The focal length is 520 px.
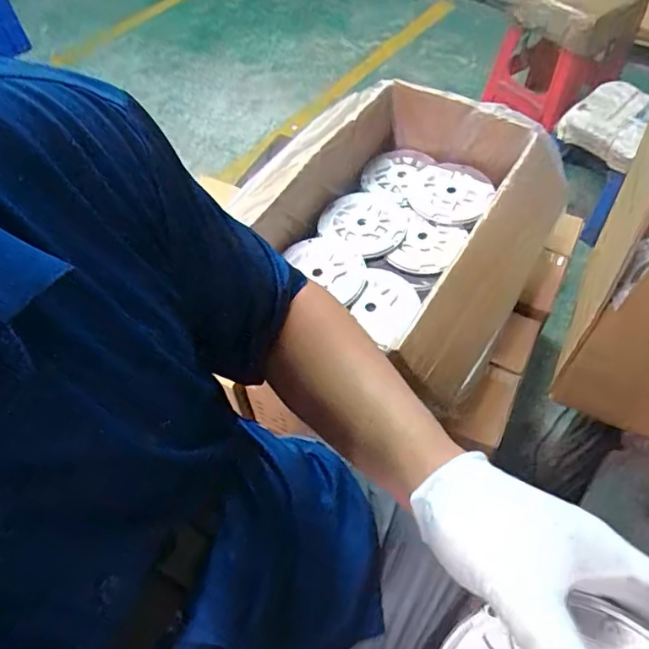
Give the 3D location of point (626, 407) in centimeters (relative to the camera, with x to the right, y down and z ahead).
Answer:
(36.5, 10.0, 62.6)

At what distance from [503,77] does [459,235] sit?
4.634 feet

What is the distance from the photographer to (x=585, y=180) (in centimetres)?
159.1

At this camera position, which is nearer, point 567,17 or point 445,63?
point 567,17

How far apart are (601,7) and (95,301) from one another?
5.967 feet

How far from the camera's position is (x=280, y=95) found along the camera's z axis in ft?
6.845

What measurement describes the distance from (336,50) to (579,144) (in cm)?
121.4

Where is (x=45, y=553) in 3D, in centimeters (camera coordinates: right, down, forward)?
(-11.5, 9.4, 21.4)

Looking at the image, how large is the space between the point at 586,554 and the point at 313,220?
0.648m

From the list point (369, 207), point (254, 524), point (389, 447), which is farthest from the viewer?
point (369, 207)

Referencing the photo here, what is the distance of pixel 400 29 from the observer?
233.5cm

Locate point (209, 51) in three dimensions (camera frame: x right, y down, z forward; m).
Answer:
(-0.509, -1.205, 2.289)

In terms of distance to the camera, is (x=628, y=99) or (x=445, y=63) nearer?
(x=628, y=99)

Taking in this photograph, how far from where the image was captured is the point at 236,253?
0.352 meters

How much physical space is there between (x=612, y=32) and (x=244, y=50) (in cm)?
145.4

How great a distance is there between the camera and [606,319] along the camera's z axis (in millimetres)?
541

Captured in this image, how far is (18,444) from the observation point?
19.9 centimetres

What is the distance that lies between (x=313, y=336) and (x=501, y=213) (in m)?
0.503

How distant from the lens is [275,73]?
86.66 inches

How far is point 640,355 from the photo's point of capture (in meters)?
0.547

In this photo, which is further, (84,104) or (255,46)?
(255,46)

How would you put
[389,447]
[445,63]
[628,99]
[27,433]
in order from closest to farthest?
[27,433], [389,447], [628,99], [445,63]

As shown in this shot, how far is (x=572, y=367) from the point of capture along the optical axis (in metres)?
0.620
